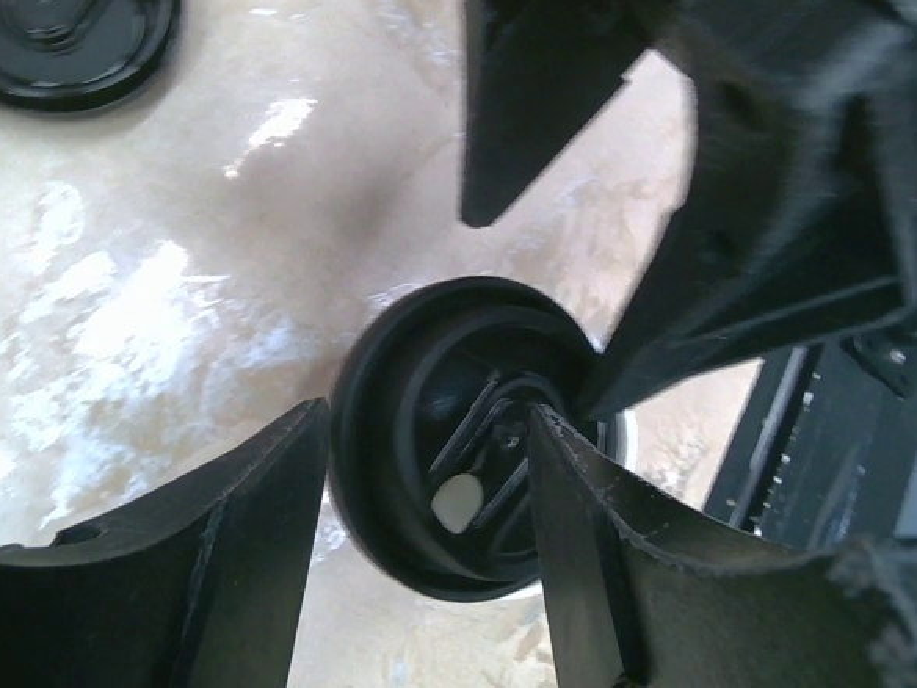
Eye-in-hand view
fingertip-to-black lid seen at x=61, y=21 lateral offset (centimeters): left: 13.1
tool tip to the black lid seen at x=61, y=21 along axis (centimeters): 13.9
